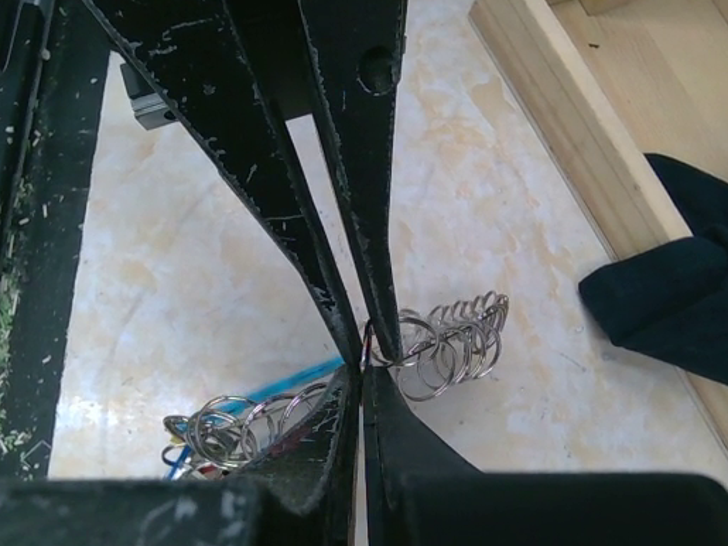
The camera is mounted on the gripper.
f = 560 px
Order the spot at pixel (x=451, y=258) and the spot at pixel (x=197, y=74) by distance to the camera: which is closest?
Answer:
The closer one is the spot at pixel (x=197, y=74).
Order the spot at pixel (x=207, y=180) and the spot at pixel (x=24, y=446) by distance to the camera: which is closest?
Answer:
The closer one is the spot at pixel (x=24, y=446).
Order the spot at pixel (x=194, y=389) and the spot at pixel (x=697, y=468) by distance to the camera: which is closest?
Answer:
The closer one is the spot at pixel (x=194, y=389).
Work out how far the spot at pixel (x=187, y=321) is from the camera's viewpoint.
Answer:
Maybe 29.4 cm.
Please determine how far apart the spot at pixel (x=197, y=74) and the spot at pixel (x=187, y=321) are.
Answer:
Estimated: 21.4 cm.
how far apart the spot at pixel (x=697, y=468) and the spot at pixel (x=207, y=180)
Answer:
34.3 cm or so.
The spot at pixel (x=24, y=446) is how far from the spot at pixel (x=451, y=258)?
Answer:
They're about 25.0 cm apart.
